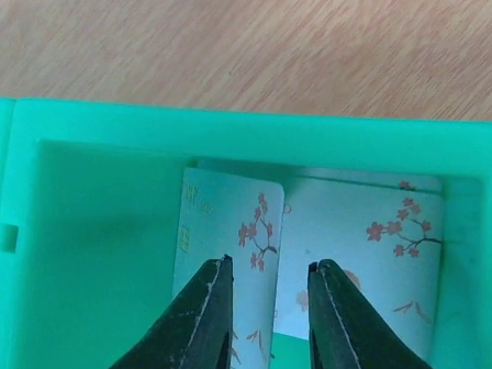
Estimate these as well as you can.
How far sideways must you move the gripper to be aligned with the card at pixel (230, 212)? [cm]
Around 1.3 cm left.
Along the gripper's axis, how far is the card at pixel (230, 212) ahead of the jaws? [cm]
4.3 cm.
